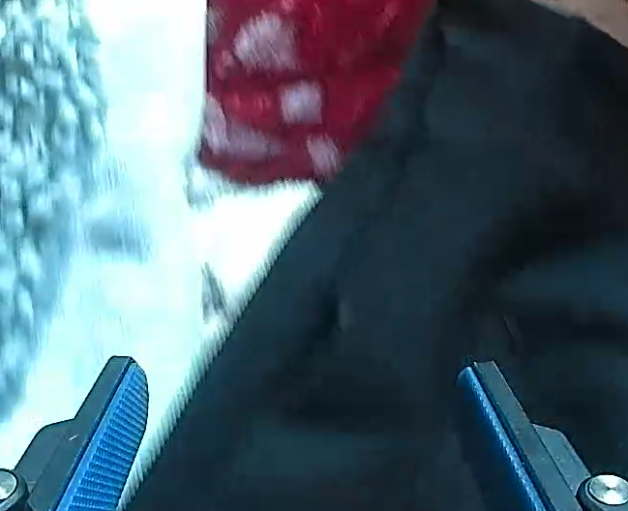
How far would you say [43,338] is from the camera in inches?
6.31

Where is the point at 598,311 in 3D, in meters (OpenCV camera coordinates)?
(0.083, 0.017, 0.160)

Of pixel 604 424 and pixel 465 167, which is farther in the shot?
pixel 465 167

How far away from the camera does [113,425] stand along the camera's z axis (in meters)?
0.099

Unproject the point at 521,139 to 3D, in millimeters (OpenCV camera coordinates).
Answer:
(65, -36, 176)

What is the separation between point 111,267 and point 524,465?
130mm

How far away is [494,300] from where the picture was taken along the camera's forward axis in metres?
0.166

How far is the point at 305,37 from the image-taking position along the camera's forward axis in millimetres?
241

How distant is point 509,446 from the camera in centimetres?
9.1

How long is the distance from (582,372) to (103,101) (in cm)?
16.5

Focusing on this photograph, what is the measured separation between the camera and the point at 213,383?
13.8 cm

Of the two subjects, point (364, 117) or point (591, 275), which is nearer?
point (591, 275)

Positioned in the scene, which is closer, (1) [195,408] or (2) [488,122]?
(1) [195,408]

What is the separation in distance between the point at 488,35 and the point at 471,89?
0.081 feet

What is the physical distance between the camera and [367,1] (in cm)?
24.8

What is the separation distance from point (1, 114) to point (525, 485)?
0.159 m

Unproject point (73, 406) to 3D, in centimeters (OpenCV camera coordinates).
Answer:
(-6.8, 4.3, 15.5)

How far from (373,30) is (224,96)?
0.072 m

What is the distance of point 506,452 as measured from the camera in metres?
0.090

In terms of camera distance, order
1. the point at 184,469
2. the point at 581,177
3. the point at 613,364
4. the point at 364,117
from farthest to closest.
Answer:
1. the point at 364,117
2. the point at 581,177
3. the point at 613,364
4. the point at 184,469

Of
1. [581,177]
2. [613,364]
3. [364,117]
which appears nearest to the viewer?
[613,364]

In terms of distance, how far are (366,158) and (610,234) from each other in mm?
82

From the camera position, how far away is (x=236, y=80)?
23.4cm
